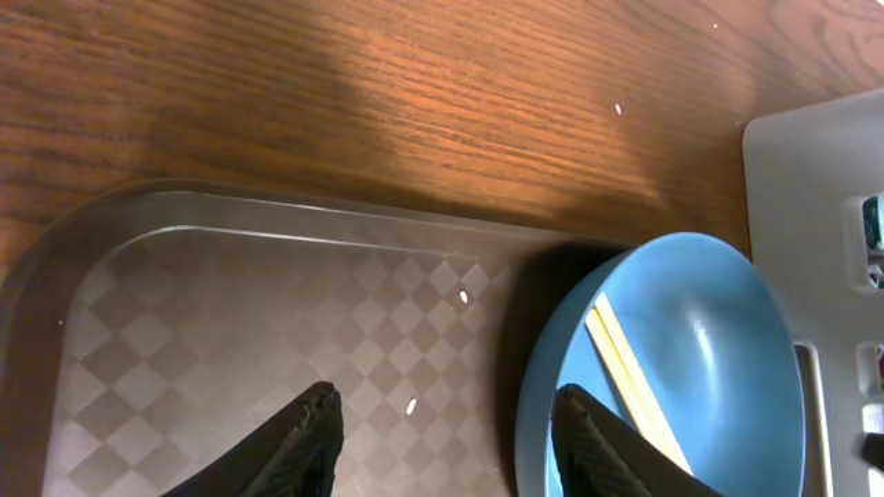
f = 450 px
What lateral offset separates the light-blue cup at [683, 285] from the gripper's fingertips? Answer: Right 0.141 m
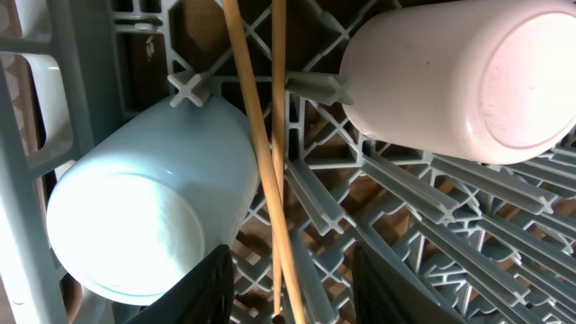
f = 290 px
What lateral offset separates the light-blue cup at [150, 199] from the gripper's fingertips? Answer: Left 0.040 m
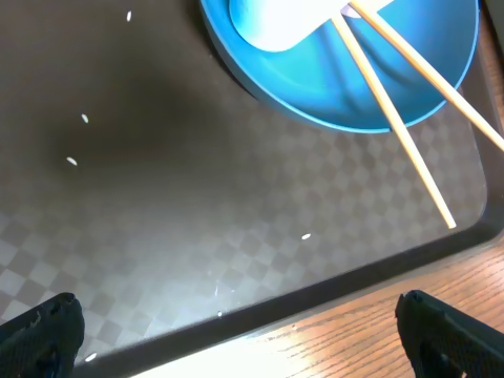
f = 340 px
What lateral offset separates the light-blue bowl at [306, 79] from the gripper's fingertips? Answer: Right 0.050 m
